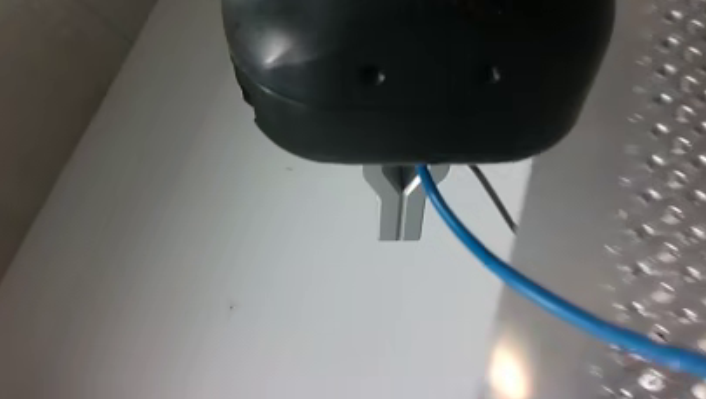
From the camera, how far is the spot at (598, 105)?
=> Roughly 0.30 metres
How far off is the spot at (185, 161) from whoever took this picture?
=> Roughly 1.76 metres
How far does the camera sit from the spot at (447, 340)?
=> Roughly 1.00 metres
